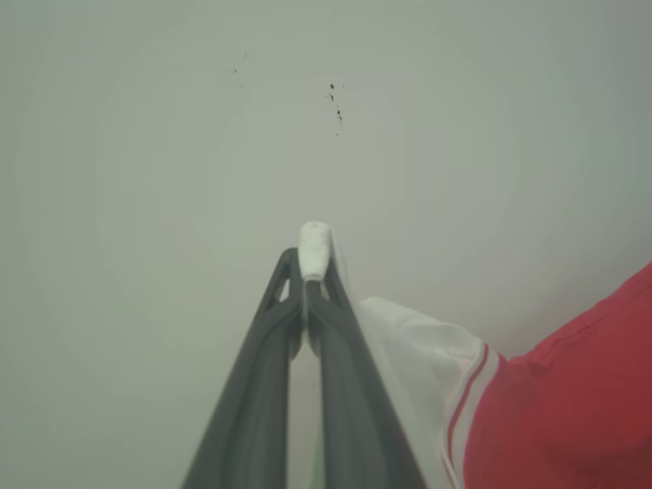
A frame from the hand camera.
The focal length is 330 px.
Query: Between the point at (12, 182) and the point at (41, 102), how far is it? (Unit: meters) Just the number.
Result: 0.086
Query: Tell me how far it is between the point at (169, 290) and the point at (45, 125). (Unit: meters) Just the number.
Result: 0.208
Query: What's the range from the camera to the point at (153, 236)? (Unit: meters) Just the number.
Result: 0.318
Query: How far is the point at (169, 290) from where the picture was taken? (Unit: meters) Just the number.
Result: 0.322
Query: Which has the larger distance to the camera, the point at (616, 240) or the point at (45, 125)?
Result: point at (616, 240)
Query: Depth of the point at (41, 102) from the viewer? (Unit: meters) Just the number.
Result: 0.315
